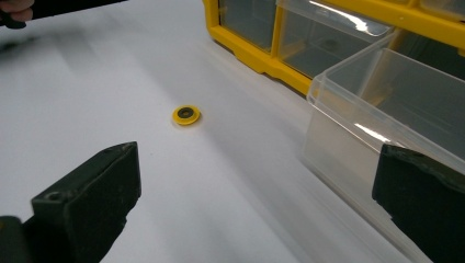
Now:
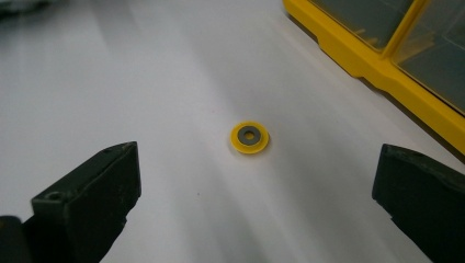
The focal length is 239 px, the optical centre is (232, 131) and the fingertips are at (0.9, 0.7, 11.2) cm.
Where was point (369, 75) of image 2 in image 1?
[266, 69]
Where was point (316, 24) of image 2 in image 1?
[231, 43]
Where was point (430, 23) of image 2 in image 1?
[298, 34]
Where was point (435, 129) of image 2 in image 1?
[315, 99]
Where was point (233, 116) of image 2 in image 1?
[174, 104]
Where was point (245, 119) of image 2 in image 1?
[182, 104]
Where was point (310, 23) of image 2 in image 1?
[227, 42]
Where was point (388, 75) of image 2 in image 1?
[277, 67]
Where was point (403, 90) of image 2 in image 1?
[287, 75]
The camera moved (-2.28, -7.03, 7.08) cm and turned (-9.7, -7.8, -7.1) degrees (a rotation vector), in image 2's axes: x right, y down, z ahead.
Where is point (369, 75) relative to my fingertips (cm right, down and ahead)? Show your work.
Same point in image 1: (266, 69)
Lens distortion: small
Corrected for the turn = (266, 69) rotated by (9.7, 7.8, 7.1) degrees = (314, 28)
Shift in x = 314 - 369 = -55 px
Pixels from centre = 314 - 232 = 82 px
Depth = (focal length × move right - pixels from centre × move ahead) / shift = (239 × (-2.28) - 82 × 7.08) / (-55) = (-544.92 - 580.56) / (-55) = -1125.48 / (-55) = 20.5 cm
Right of the camera = (x - centre x) × depth / focal length = (369 - 232) × 20.5 / 239 = 11.8 cm
Down from the camera = (y - centre y) × depth / focal length = (75 - 131) × 20.5 / 239 = -4.8 cm
Offset = (right, down, depth) - fingertips = (11.8, -4.8, 20.5) - (0.9, 0.7, 11.2) = (10.9, -5.5, 9.3) cm
Is that point where the fingertips would close? no
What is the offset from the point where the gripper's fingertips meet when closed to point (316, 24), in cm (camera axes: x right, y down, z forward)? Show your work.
Same point in image 1: (231, 43)
Lens distortion: small
Corrected for the turn = (231, 43) rotated by (9.7, 7.8, 7.1) degrees = (280, -5)
Shift in x = 280 - 316 = -36 px
Pixels from centre = 280 - 232 = 48 px
Depth = (focal length × move right - pixels from centre × move ahead) / shift = (239 × (-2.28) - 48 × 7.08) / (-36) = (-544.92 - 339.84) / (-36) = -884.76 / (-36) = 24.6 cm
Right of the camera = (x - centre x) × depth / focal length = (316 - 232) × 24.6 / 239 = 8.6 cm
Down from the camera = (y - centre y) × depth / focal length = (24 - 131) × 24.6 / 239 = -11.0 cm
Offset = (right, down, depth) - fingertips = (8.6, -11.0, 24.6) - (0.9, 0.7, 11.2) = (7.7, -11.7, 13.4) cm
Is that point where the fingertips would close? no
